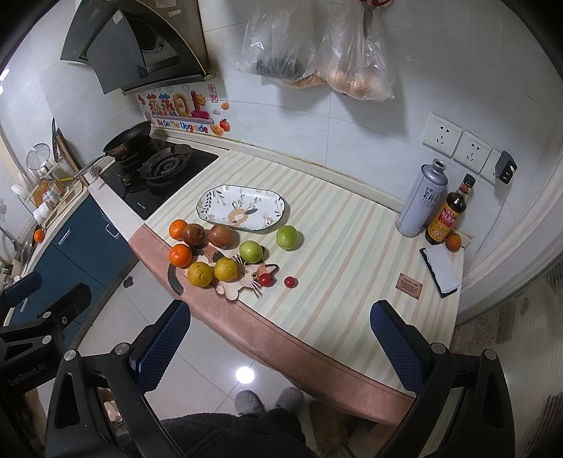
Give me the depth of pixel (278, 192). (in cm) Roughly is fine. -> about 70 centimetres
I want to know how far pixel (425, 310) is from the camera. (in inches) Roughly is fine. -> about 18 inches
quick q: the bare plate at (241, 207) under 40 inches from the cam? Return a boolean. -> true
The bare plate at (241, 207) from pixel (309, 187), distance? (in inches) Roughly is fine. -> about 9 inches
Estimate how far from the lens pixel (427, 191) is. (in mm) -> about 434 millimetres
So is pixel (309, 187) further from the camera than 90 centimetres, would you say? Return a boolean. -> false
